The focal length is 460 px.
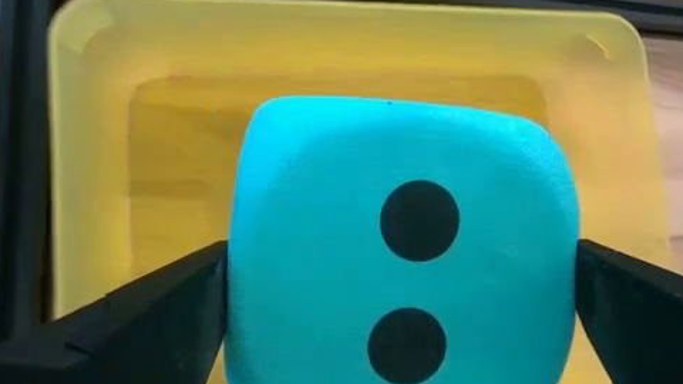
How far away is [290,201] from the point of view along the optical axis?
0.316ft

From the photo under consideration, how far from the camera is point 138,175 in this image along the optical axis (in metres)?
0.22

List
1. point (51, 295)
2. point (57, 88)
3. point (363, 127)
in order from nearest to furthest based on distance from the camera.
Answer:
1. point (363, 127)
2. point (57, 88)
3. point (51, 295)

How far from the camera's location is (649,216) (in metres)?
0.22

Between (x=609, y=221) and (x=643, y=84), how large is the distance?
0.241 ft

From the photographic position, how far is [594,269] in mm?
94

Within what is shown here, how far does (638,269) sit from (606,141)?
185mm

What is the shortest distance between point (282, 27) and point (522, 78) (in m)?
0.15

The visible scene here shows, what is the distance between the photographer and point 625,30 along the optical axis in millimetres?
212

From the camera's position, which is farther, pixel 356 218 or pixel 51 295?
pixel 51 295

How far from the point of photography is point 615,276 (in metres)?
0.09

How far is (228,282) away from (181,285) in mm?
19

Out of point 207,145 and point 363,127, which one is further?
point 207,145

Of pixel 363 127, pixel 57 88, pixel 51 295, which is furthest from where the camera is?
pixel 51 295

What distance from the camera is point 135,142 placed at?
224 mm

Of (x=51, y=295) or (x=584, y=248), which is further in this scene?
(x=51, y=295)

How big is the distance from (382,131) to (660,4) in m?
0.29

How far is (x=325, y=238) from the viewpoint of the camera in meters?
0.10

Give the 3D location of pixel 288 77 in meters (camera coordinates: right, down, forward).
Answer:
(-0.027, -0.059, 0.235)

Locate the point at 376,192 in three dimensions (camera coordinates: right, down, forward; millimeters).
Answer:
(7, 0, 97)

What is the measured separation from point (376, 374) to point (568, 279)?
46 millimetres

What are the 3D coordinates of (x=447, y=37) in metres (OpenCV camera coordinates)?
(0.051, -0.075, 0.218)

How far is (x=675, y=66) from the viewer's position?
0.30 m
